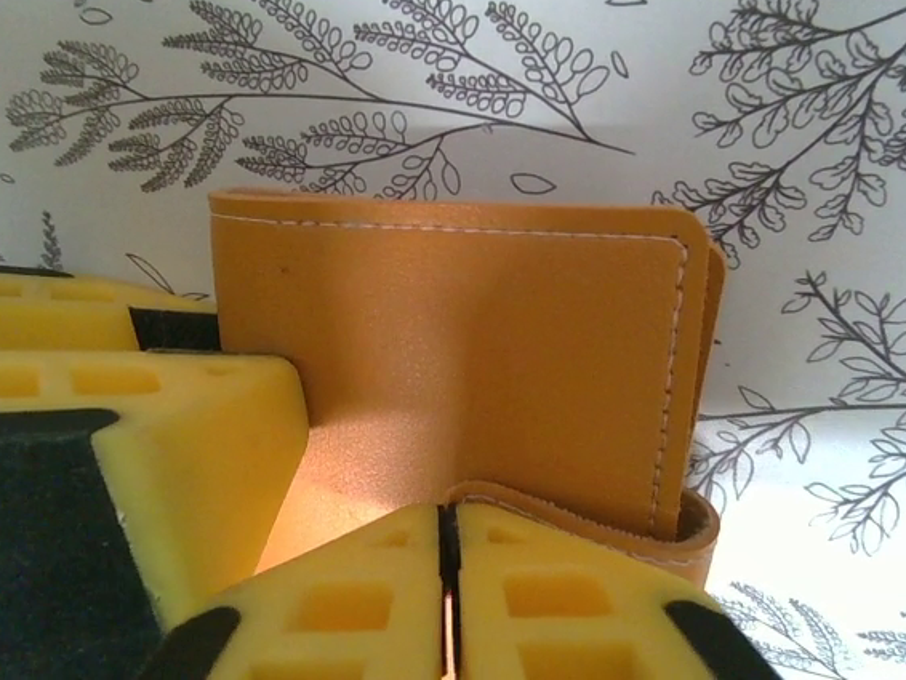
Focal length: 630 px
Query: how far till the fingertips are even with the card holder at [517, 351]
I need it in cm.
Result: 0.6 centimeters
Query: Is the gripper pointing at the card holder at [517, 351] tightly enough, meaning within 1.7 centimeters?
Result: No
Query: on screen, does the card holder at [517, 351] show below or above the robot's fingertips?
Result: Above
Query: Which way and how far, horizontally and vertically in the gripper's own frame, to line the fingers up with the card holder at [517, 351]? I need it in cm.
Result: Right by 0.9 centimeters, up by 2.8 centimeters
